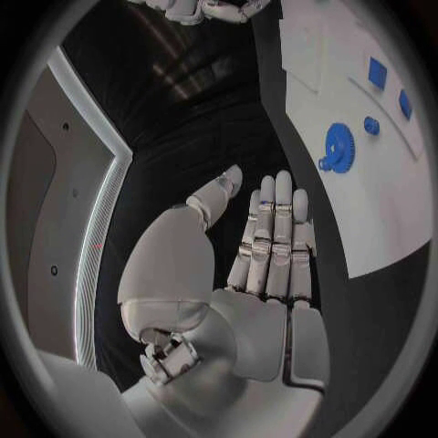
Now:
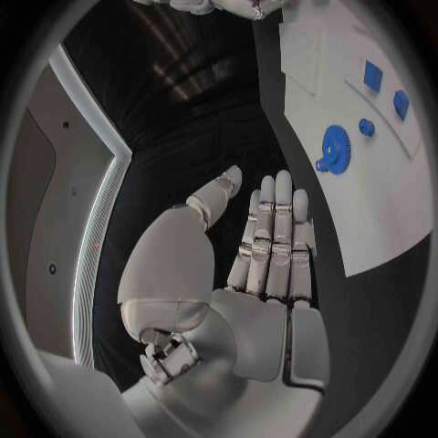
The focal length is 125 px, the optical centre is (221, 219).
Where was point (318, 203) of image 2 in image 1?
[318, 203]
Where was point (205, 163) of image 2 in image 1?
[206, 163]
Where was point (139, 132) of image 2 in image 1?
[139, 132]
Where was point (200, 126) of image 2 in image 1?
[200, 125]
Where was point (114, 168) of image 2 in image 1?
[115, 168]
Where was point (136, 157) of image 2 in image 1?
[136, 157]
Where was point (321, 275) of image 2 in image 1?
[323, 276]
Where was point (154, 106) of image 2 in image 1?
[154, 106]
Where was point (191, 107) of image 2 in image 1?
[191, 106]
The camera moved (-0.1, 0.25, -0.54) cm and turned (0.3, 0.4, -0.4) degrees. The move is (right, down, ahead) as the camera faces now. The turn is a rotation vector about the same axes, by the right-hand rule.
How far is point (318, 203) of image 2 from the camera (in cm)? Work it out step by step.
In image 1: (318, 203)
Lens distortion: too large to triangulate
Depth ~ 22.4 cm
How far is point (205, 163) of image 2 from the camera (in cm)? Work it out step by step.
In image 1: (206, 163)
Lens distortion: too large to triangulate
Depth ~ 81.1 cm
